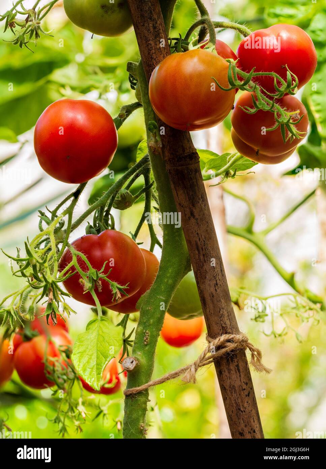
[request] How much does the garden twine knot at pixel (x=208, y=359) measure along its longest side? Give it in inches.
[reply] About 4.2 in
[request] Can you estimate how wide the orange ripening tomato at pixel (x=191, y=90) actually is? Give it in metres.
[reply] About 0.062 m
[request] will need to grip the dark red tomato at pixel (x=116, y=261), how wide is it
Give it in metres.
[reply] About 0.070 m
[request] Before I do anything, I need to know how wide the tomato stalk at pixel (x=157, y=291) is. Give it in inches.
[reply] About 0.7 in
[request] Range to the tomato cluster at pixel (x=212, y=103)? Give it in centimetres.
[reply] About 52.6 cm
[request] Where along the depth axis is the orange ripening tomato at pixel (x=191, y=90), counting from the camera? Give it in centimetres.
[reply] About 52.2 cm
